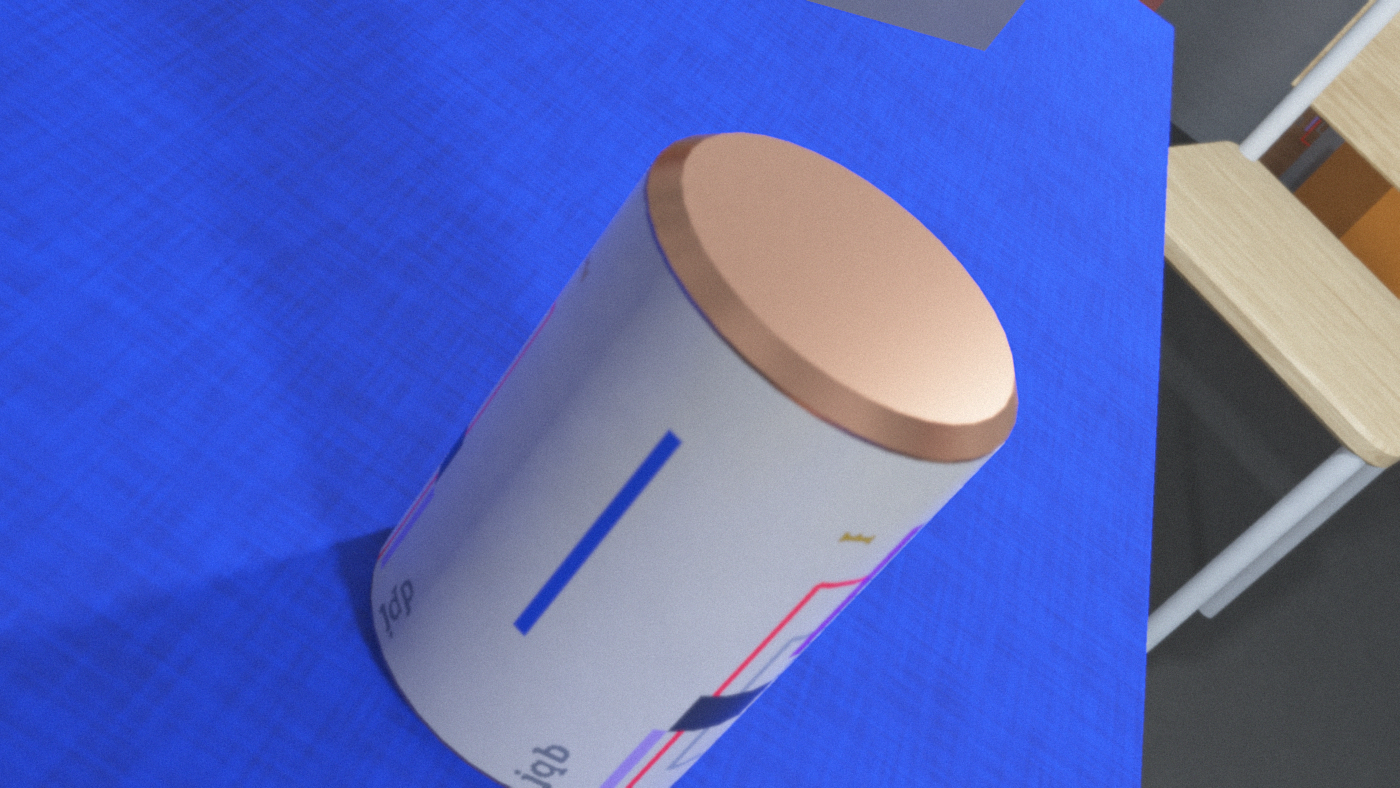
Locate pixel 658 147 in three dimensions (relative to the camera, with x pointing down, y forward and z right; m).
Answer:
(-0.074, 0.517, -0.012)

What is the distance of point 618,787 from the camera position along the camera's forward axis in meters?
0.313

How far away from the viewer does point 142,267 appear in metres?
0.357

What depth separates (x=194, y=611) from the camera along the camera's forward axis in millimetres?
304

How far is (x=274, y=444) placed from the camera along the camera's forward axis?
0.343 metres

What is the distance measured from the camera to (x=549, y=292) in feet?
1.420

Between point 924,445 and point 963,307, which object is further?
point 963,307

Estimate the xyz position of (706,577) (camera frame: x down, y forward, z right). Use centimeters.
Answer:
(2.9, 27.6, 0.1)

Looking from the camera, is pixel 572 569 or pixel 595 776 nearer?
pixel 572 569

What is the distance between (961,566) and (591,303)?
0.203 meters

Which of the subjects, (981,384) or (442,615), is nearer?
(981,384)

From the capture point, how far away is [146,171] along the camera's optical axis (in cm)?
37.9

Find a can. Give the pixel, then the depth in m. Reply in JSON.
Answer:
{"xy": [689, 468], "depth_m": 0.266}

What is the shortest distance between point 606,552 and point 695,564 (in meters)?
0.015

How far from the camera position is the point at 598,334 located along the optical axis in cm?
27.3

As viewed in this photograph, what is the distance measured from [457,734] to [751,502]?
0.258 feet

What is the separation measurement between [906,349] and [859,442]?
0.024 metres

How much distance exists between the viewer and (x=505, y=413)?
0.962ft
